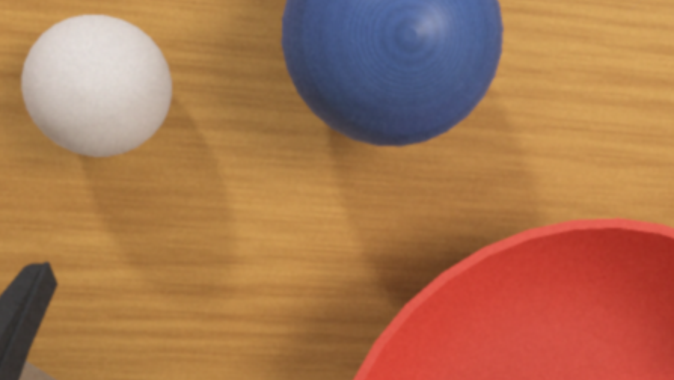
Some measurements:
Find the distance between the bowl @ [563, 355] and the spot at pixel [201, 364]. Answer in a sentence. The bowl @ [563, 355] and the spot at pixel [201, 364] are 134 mm apart.
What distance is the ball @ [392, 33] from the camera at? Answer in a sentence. As far as I can tell, the ball @ [392, 33] is 206 mm from the camera.
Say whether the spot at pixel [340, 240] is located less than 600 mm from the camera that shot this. Yes.
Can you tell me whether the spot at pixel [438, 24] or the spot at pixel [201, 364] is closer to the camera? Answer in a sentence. Between the spot at pixel [438, 24] and the spot at pixel [201, 364], the one that comes first in depth is the spot at pixel [438, 24].
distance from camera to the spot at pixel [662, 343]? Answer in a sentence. The camera depth at the spot at pixel [662, 343] is 292 mm.
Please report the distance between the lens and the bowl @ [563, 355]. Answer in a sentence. The camera sees the bowl @ [563, 355] at a depth of 294 mm.
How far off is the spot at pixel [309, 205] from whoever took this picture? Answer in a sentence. The spot at pixel [309, 205] has a depth from the camera of 281 mm.
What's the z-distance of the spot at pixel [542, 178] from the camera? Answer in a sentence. Seen from the camera, the spot at pixel [542, 178] lies at a depth of 285 mm.
